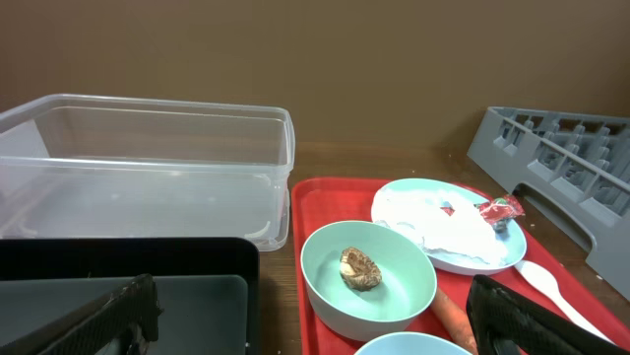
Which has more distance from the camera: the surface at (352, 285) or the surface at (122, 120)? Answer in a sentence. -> The surface at (122, 120) lies farther out.
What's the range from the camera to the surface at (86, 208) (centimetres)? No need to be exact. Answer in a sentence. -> It's about 31 cm away.
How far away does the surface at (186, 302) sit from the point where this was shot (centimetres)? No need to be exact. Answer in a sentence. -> That's 28 cm.
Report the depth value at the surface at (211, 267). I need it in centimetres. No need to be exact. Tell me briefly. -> Roughly 31 cm from the viewpoint.
